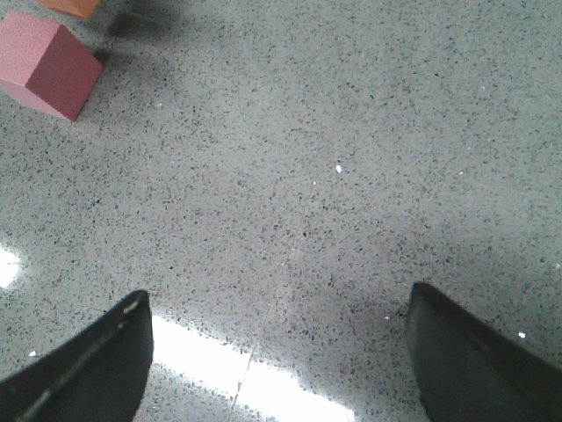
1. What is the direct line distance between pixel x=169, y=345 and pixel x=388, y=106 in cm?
Around 23.6 cm
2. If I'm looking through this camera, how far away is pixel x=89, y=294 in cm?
Around 33.1 cm
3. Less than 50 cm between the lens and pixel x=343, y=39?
Yep
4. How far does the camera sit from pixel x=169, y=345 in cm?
Around 30.6 cm
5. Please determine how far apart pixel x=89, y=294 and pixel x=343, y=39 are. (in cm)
Around 28.4 cm
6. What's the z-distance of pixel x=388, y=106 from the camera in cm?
Around 32.7 cm
